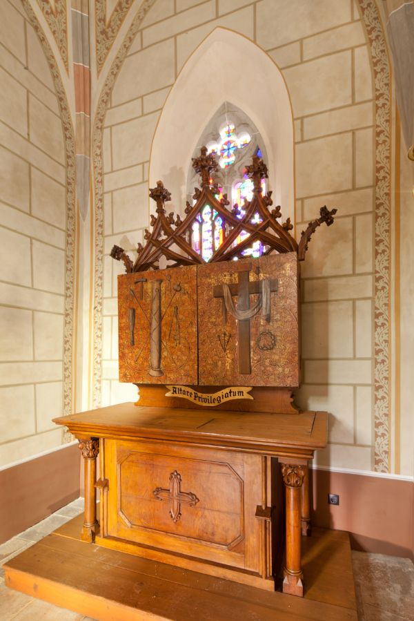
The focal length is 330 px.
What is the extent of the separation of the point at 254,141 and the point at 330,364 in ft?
7.36

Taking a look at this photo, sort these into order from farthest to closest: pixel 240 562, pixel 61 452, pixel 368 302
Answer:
pixel 61 452
pixel 368 302
pixel 240 562

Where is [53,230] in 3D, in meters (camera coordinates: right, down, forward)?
(-1.45, -0.76, 3.16)

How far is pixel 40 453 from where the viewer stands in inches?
113

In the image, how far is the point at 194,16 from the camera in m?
3.11

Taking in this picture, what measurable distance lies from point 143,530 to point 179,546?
25cm

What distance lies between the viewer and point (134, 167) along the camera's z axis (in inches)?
130

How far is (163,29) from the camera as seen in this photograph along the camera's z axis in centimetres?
324

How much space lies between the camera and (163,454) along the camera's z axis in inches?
77.6

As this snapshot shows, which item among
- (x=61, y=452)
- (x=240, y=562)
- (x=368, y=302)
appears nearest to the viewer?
(x=240, y=562)

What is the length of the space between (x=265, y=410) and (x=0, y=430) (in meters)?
2.03

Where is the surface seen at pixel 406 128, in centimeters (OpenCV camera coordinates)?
(123, -112, 205)

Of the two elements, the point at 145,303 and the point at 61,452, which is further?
the point at 61,452

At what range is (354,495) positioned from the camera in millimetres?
2332

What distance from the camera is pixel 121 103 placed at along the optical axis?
342 centimetres

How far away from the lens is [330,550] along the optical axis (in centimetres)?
205

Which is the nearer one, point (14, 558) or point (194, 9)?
point (14, 558)

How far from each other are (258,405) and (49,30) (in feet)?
12.6

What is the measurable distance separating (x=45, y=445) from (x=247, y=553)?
2029mm

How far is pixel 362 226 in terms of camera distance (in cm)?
242

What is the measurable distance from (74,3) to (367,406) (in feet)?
15.1

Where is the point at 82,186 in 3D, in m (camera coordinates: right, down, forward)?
(-1.28, -1.28, 3.43)
